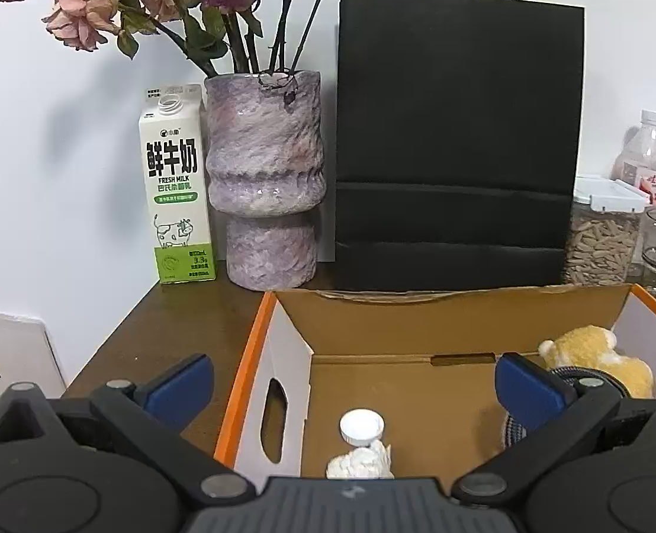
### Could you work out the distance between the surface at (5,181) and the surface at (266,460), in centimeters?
About 70.6 cm

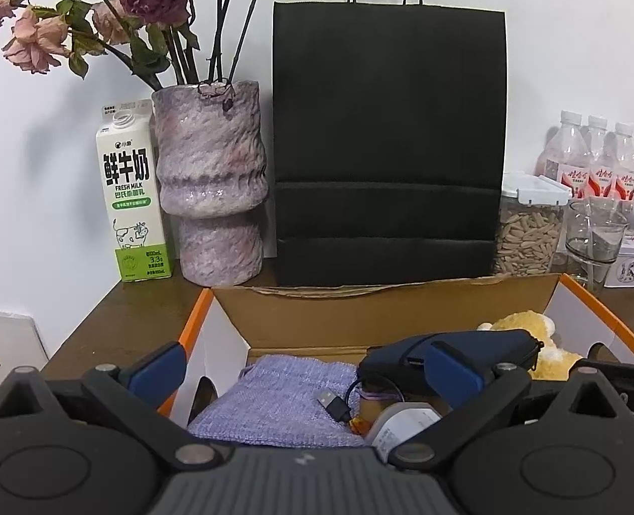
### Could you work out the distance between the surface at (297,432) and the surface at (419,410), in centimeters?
About 6.7 cm

